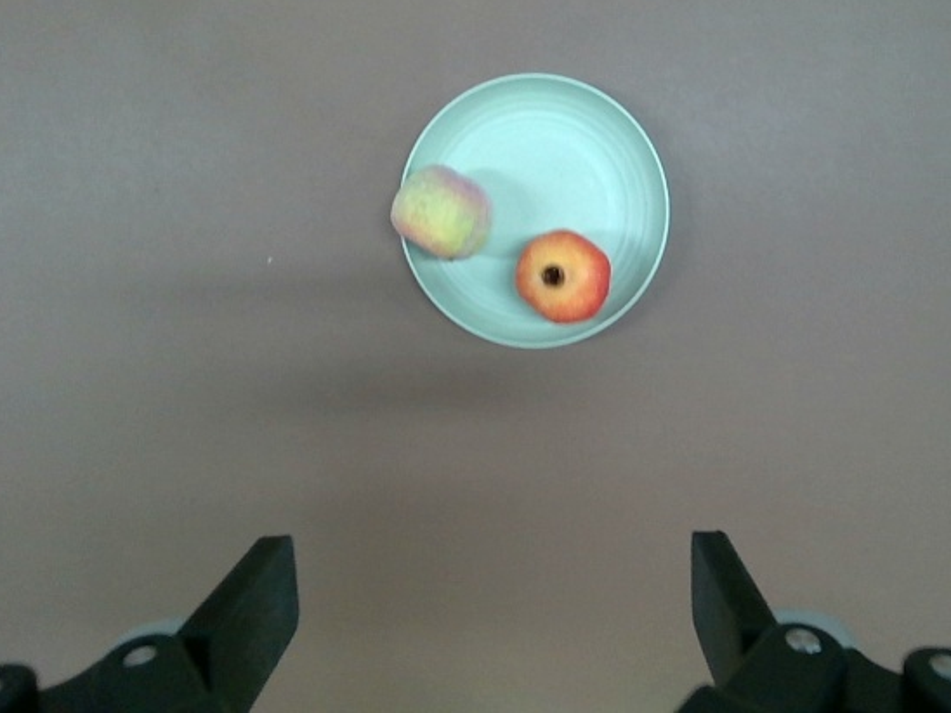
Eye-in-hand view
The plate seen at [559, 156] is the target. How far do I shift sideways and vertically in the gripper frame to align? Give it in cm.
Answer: Right: 3.2 centimeters, then up: 13.2 centimeters.
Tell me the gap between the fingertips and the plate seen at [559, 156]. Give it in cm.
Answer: About 43.7 centimeters.
